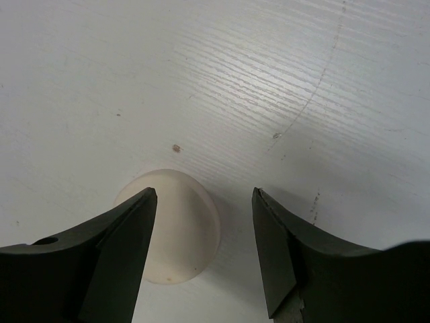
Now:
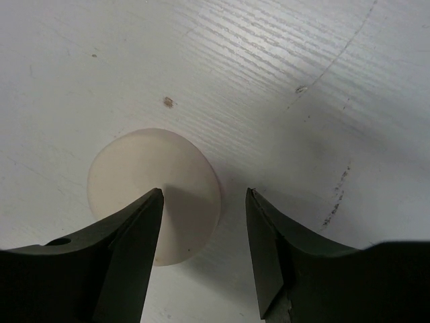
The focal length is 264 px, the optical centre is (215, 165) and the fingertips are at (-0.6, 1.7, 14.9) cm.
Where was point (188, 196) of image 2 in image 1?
[193, 222]
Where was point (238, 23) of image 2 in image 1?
[227, 90]
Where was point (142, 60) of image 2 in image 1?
[155, 117]
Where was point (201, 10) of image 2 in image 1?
[199, 81]
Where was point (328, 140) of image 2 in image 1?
[301, 173]
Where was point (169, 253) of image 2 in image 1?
[179, 272]
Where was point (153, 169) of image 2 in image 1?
[164, 202]
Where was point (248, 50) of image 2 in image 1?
[235, 109]
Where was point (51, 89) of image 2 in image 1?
[82, 141]
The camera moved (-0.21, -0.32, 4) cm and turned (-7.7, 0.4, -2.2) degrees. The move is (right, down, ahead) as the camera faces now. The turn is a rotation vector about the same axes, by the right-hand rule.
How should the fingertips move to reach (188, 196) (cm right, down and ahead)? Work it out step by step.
Match in image 1: (193, 222)
Lens distortion: small, but there's too little parallax to triangulate reliably
Estimated depth ≈ 16.3 cm
Right of the camera = (x - centre x) · depth / focal length = (188 - 215) · 16.3 / 264 = -1.7 cm
Down from the camera = (y - centre y) · depth / focal length = (196 - 165) · 16.3 / 264 = 1.9 cm
From the fingertips = (right, down, depth) - fingertips = (-1.7, 1.9, 16.3) - (-0.6, 1.7, 14.9) = (-1.1, 0.2, 1.4) cm
Between the fingers? maybe
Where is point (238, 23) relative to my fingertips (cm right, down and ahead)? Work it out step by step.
Match in image 1: (227, 90)
Lens distortion: small
Corrected for the turn = (227, 90) rotated by (7.7, -0.4, 2.2) degrees = (229, 50)
Disparity in y = 50 - 23 = 27 px
Pixels from centre = 50 - 165 = -115 px
Depth = (focal length · move down - pixels from centre · move ahead) / disparity = (264 · (-0.32) - (-115) · 4) / 27 = (-84.48 - (-460)) / 27 = 375.52 / 27 = 13.9 cm
Right of the camera = (x - centre x) · depth / focal length = (238 - 215) · 13.9 / 264 = 1.2 cm
Down from the camera = (y - centre y) · depth / focal length = (23 - 165) · 13.9 / 264 = -7.5 cm
From the fingertips = (right, down, depth) - fingertips = (1.2, -7.5, 13.9) - (-0.6, 1.7, 14.9) = (1.8, -9.2, -1.0) cm
Between the fingers? no
